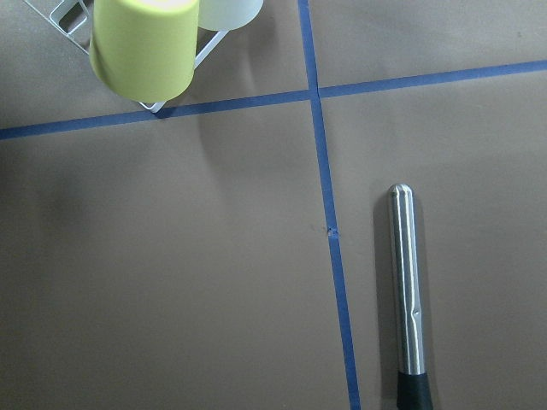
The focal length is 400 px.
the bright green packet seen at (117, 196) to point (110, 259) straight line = no bright green packet visible
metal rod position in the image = (405, 289)
